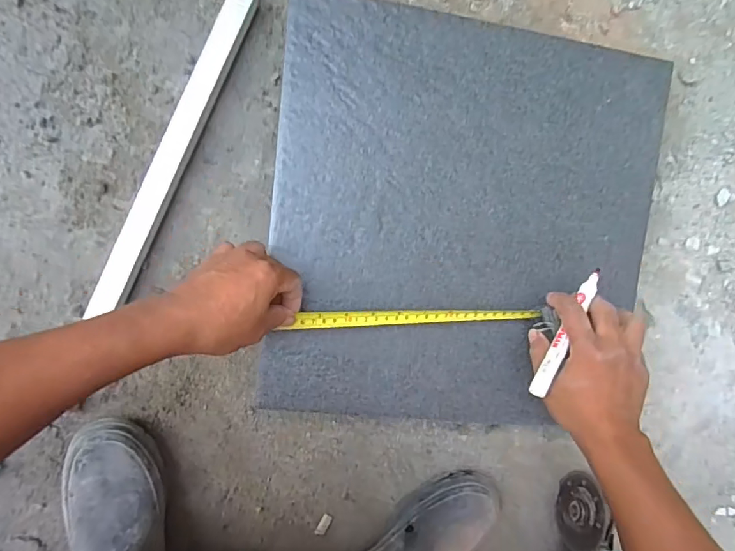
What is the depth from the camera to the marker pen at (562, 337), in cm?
44.8
